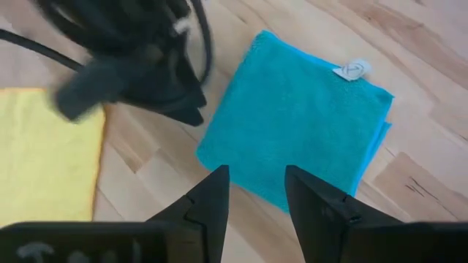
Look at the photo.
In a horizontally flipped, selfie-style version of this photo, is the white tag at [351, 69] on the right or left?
Left
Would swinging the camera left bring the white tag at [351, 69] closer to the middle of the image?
No
